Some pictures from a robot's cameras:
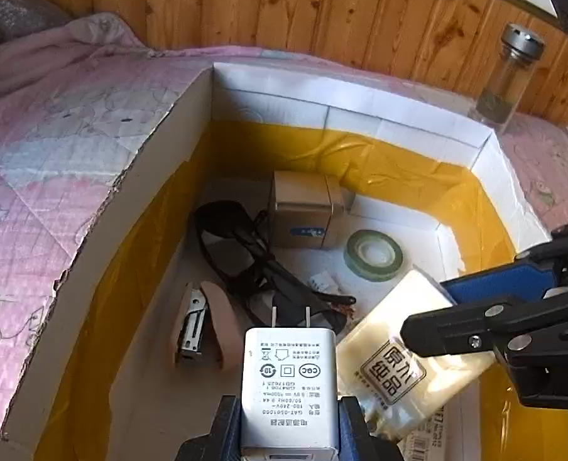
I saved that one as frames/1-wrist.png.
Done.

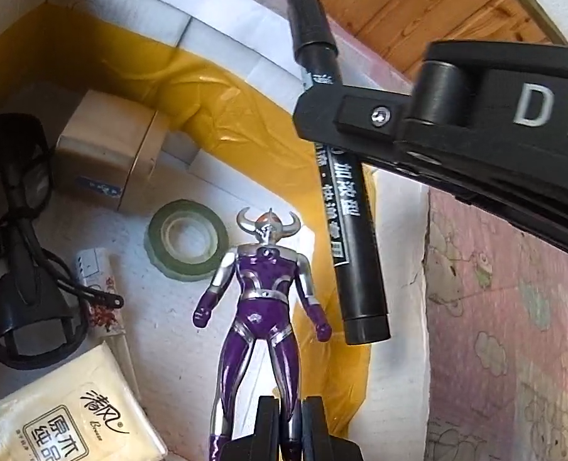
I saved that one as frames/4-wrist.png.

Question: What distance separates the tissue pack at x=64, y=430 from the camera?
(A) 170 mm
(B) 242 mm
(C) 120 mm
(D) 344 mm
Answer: (C) 120 mm

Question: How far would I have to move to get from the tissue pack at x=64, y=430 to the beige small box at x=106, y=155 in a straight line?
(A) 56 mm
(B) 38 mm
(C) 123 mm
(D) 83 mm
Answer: (C) 123 mm

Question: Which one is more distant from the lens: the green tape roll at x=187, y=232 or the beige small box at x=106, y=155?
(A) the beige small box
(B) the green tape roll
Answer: (B) the green tape roll

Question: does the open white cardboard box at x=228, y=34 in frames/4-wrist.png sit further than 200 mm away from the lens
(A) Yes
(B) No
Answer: (B) No

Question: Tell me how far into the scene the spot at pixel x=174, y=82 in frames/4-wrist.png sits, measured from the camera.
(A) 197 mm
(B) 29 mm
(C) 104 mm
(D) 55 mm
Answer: (A) 197 mm

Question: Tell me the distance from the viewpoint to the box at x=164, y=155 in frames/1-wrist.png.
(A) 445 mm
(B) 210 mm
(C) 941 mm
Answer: (B) 210 mm

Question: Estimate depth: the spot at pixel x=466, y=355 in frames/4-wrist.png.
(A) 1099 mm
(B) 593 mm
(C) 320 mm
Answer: (C) 320 mm

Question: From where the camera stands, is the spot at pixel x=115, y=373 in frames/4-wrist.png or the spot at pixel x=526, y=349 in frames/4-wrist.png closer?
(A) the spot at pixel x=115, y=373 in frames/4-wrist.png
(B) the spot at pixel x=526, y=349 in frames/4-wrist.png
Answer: (A) the spot at pixel x=115, y=373 in frames/4-wrist.png

